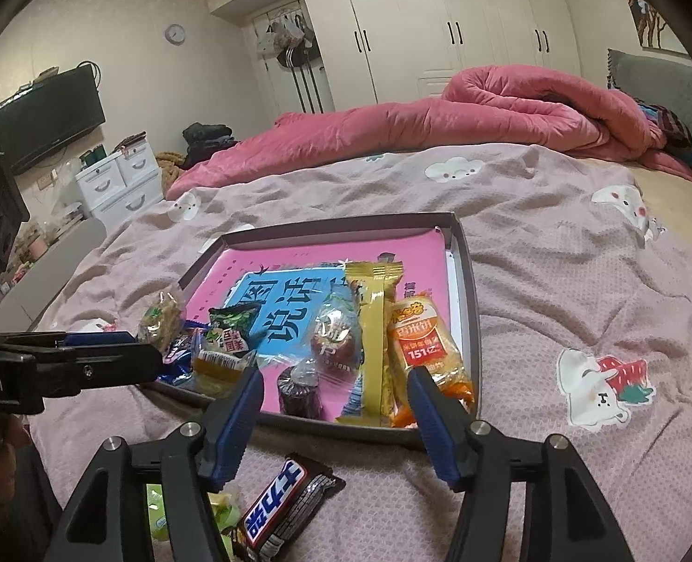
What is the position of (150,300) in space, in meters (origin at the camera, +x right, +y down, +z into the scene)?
(-0.279, 0.024, 0.338)

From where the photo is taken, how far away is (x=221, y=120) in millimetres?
2274

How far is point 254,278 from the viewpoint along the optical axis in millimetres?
317

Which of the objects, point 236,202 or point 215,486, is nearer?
point 215,486

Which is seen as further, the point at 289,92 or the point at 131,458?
the point at 289,92

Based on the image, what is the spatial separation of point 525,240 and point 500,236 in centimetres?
3.1

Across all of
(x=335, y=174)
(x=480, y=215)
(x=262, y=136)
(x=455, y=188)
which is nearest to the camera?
(x=480, y=215)

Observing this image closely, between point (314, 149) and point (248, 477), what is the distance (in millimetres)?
689

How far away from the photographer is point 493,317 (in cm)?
20.1

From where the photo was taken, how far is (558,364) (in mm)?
155

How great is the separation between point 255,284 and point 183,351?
4.74 inches

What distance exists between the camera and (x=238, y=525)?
10.8cm

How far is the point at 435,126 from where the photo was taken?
1.972 feet

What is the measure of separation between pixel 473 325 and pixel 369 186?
0.944ft

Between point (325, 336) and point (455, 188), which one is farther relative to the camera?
point (455, 188)

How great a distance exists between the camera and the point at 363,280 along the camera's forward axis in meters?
0.19

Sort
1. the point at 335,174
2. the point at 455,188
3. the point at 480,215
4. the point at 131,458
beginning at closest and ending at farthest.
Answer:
1. the point at 131,458
2. the point at 480,215
3. the point at 455,188
4. the point at 335,174

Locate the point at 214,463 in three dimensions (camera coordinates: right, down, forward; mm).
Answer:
(-37, 51, 62)

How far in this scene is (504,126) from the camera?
21.30 inches

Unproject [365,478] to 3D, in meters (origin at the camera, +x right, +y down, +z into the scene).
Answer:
(0.012, 0.111, 0.133)

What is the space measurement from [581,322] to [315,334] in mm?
210

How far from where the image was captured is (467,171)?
1.321 ft

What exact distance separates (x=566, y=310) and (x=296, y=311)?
0.767ft
